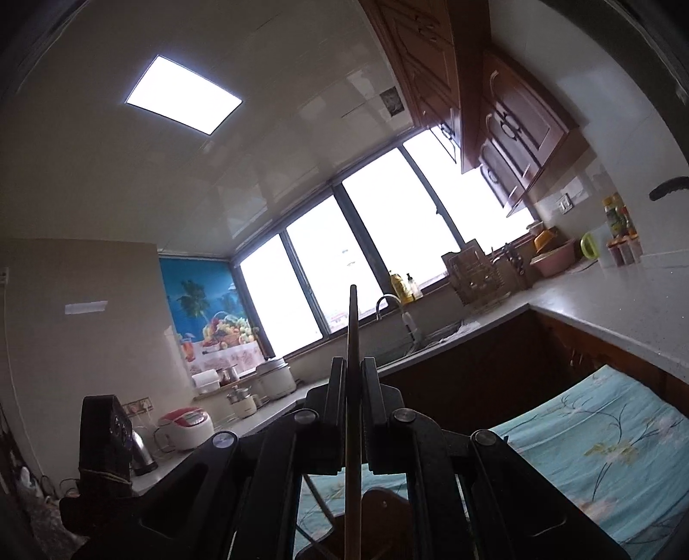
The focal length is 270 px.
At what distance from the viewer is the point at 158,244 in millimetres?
1743

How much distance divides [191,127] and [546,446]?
1.693 meters

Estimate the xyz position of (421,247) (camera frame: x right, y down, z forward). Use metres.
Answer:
(0.535, -0.360, 1.930)

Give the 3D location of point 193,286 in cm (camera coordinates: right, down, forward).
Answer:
(-135.3, -7.5, 201.8)

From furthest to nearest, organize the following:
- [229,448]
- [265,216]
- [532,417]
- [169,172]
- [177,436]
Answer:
[265,216], [169,172], [177,436], [532,417], [229,448]

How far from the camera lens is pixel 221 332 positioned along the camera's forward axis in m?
2.085

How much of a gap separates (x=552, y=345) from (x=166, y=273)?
256.2 centimetres

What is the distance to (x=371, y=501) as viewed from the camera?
0.160 metres

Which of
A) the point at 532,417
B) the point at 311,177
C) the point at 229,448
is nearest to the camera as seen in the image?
the point at 229,448

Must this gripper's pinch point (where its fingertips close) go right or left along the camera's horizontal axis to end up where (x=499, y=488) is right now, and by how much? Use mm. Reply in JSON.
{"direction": "right", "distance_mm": 38}

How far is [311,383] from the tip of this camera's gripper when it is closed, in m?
2.033

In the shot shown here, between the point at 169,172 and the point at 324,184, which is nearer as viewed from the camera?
the point at 169,172

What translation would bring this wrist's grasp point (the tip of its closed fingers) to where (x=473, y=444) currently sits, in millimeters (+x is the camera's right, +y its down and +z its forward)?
(36, 8, -65)

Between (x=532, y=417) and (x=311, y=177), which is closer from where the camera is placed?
(x=532, y=417)

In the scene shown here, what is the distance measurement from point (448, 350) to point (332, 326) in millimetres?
1231

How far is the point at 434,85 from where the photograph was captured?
37.10 inches

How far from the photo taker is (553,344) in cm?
83.8

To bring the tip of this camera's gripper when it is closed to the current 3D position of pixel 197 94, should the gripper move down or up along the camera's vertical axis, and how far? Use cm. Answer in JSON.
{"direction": "up", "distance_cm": 96.7}

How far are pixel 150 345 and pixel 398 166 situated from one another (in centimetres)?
226.8

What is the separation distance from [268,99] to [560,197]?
1.750 m

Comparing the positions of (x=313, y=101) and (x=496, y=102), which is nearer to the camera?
(x=496, y=102)

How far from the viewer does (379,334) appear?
192.3cm

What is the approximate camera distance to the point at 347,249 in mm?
2162

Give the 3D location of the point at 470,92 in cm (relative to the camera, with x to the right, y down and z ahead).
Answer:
(49.2, -83.3, 76.8)

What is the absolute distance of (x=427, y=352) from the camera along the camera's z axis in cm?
121.8

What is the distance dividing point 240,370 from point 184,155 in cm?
171.9

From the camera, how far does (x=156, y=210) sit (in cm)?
139.8
